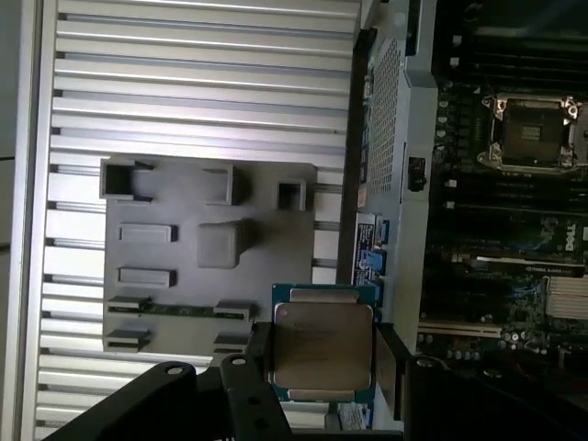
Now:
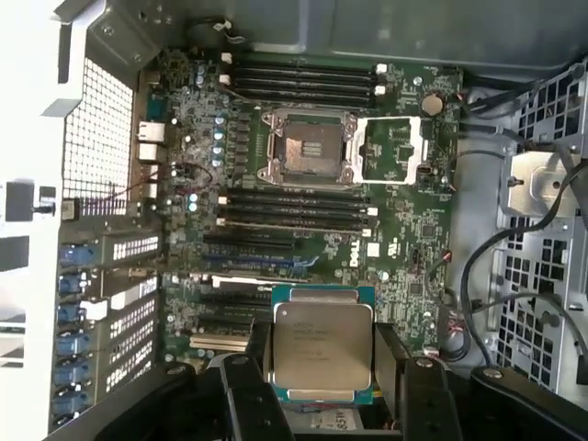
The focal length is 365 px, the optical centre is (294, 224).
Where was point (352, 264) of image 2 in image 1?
[567, 248]
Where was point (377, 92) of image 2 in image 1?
out of view
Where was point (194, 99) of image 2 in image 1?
hidden
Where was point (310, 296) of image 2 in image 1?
moved
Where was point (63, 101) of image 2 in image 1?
[418, 73]
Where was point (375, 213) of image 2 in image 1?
out of view
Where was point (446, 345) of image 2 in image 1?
out of view
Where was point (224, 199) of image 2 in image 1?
[455, 182]
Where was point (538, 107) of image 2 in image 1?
out of view
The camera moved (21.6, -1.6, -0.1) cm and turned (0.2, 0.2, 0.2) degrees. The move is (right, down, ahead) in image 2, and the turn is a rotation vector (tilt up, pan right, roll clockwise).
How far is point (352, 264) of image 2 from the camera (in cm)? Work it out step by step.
In image 1: (567, 248)
Lens distortion: small
With the camera's turn undone = (567, 248) rotated by (-0.2, -0.2, -0.2) degrees = (565, 248)
Shift in x = 565 - 352 = 213 px
Pixels from centre = 565 - 294 = 271 px
Depth = (focal length * move right - pixels from centre * move ahead) / shift = (365 * 21.6 - 271 * (-0.1)) / 213 = (7884 - (-27.1)) / 213 = 7911.1 / 213 = 37.1 cm
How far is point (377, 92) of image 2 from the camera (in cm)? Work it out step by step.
In image 1: out of view, so can't triangulate
Estimated depth: about 34.0 cm
